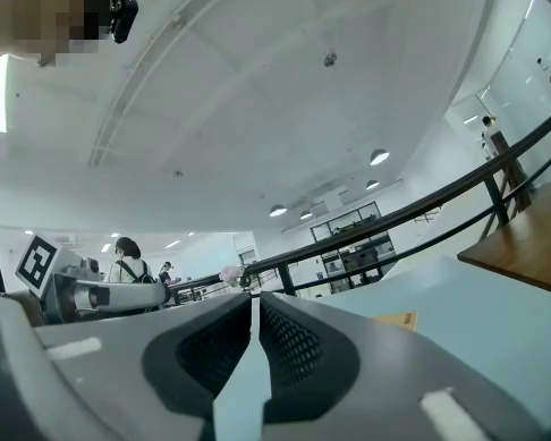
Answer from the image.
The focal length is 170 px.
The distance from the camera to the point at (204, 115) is 8.3 ft.
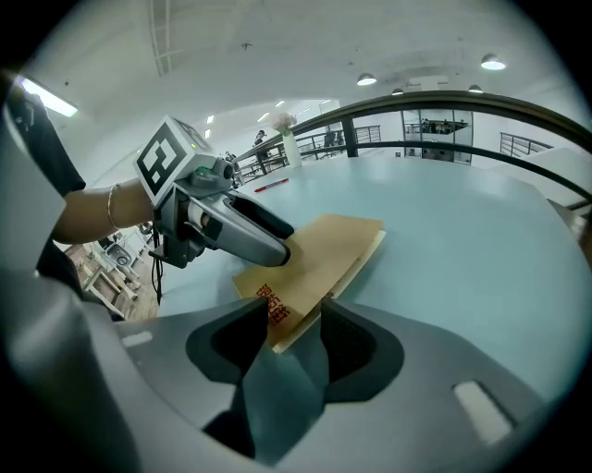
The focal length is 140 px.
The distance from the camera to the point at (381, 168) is 1.3 ft.
